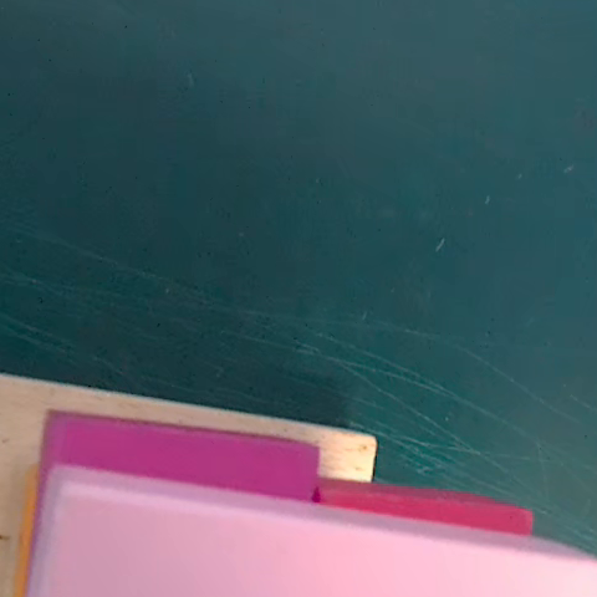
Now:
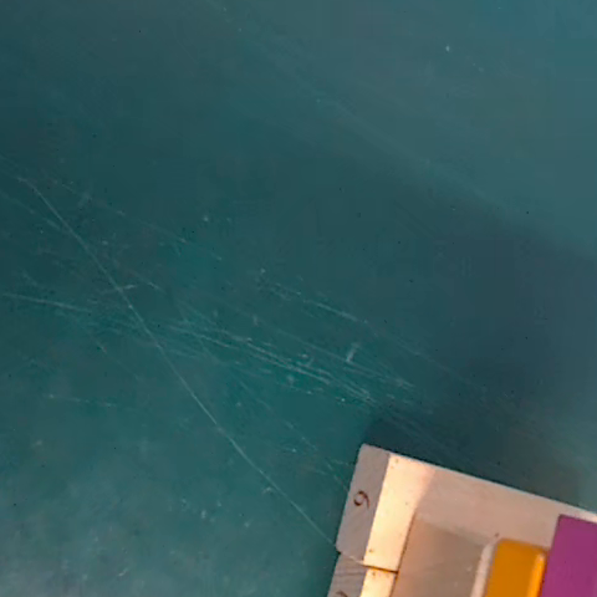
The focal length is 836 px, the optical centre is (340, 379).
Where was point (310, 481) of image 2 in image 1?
out of view
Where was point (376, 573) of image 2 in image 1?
out of view
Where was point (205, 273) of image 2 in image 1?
out of view
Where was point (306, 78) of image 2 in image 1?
out of view
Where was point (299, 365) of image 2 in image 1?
out of view
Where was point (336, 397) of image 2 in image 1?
out of view
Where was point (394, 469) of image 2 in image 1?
out of view
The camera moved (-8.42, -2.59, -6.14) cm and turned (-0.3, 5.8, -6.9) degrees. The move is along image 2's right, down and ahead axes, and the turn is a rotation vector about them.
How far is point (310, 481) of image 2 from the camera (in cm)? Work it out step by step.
In image 1: out of view, so can't triangulate
Estimated depth ≈ 19.6 cm
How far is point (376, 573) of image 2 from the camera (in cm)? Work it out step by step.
In image 1: out of view, so can't triangulate
Estimated depth ≈ 19.0 cm
